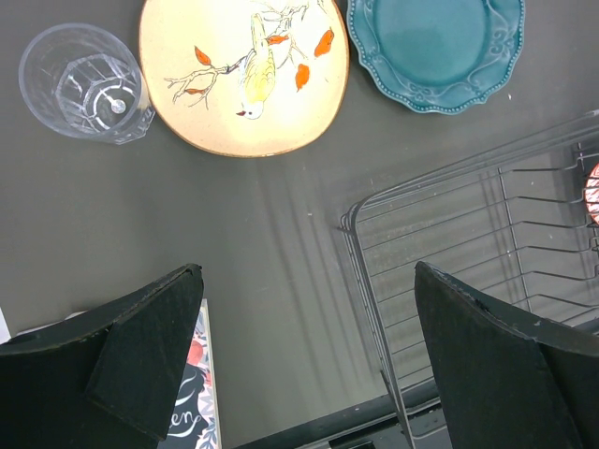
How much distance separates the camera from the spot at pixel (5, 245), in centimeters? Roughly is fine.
35

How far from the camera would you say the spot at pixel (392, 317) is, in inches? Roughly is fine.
17

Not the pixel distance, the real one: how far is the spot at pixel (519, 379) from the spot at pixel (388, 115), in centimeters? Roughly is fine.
37

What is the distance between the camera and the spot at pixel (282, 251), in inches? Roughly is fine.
15

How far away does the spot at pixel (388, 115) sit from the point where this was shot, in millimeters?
405

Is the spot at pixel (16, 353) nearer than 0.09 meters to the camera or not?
yes

